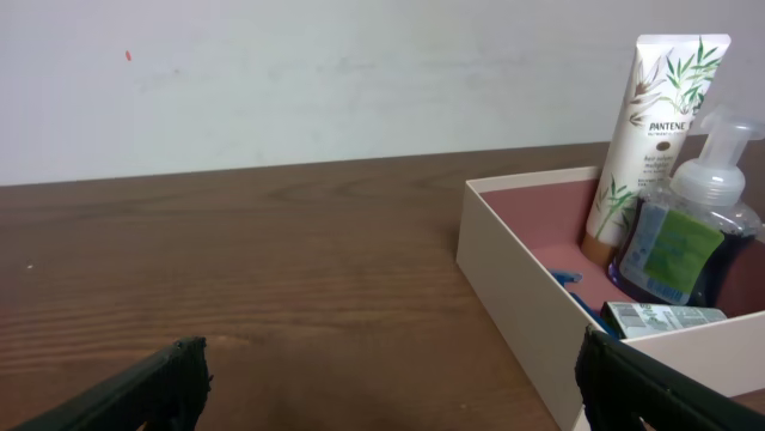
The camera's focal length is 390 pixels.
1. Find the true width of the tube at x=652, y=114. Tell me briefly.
That'd be about 59 millimeters.
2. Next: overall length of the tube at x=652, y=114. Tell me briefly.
Roughly 206 millimeters at its longest.
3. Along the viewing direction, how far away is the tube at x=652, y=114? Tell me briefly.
Depth: 314 millimeters.
